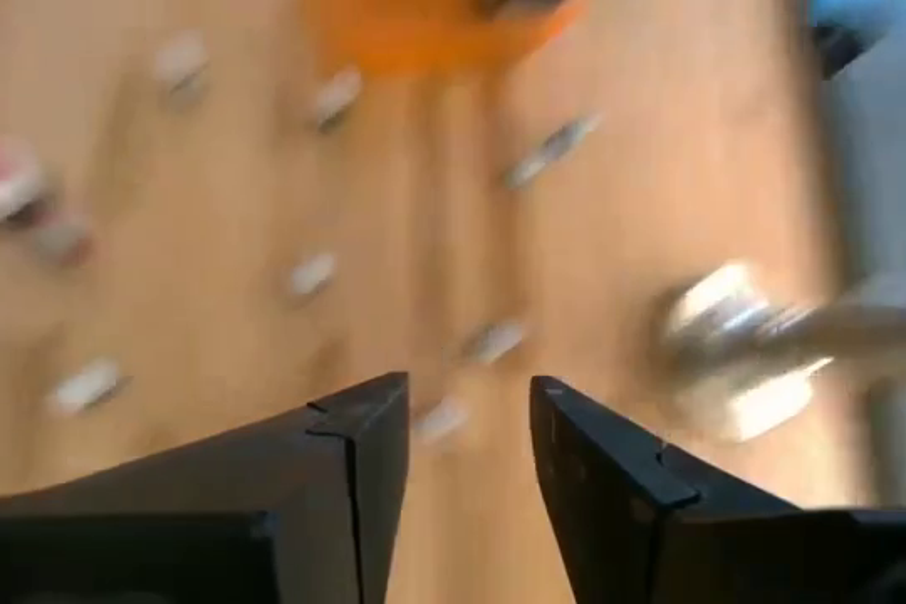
The end effector points straight at the tray at 432,31 after shifting 7 mm left and 100 mm up.
The approach depth from the fingertips to the tray at 432,31 is about 323 mm.
